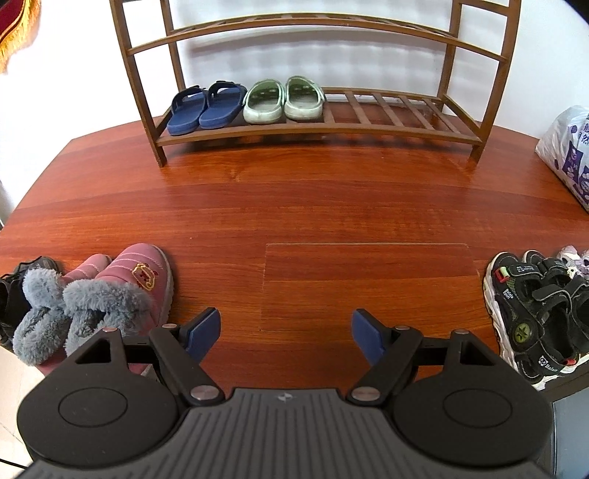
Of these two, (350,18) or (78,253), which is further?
(350,18)

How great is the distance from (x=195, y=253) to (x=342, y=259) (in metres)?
0.193

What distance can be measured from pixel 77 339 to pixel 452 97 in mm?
916

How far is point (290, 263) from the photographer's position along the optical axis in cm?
33.7

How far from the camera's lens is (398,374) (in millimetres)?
63

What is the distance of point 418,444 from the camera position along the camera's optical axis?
3.7cm

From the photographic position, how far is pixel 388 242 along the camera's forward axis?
1.155ft

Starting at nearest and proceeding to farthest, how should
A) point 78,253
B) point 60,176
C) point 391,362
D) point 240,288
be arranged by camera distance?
point 391,362 < point 240,288 < point 78,253 < point 60,176

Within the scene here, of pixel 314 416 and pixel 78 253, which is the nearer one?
pixel 314 416

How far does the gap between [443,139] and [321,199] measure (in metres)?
0.298

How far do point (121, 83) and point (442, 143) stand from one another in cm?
86.2

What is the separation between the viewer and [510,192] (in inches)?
16.56

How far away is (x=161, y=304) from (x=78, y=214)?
335 millimetres

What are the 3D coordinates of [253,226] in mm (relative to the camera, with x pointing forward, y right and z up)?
(378, -47, 28)

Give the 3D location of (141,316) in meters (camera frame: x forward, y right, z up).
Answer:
(0.225, -0.137, -0.066)

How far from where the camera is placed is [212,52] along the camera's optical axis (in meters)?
0.537

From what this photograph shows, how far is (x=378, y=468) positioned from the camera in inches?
1.33

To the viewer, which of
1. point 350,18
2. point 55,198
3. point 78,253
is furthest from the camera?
point 55,198

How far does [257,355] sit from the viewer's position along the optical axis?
0.873 feet

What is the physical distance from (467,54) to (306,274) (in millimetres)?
728

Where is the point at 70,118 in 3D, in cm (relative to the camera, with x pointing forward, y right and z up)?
(62.3, -72.8, 43.0)

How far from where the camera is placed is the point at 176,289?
317 mm

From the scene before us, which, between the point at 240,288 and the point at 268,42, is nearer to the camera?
the point at 240,288
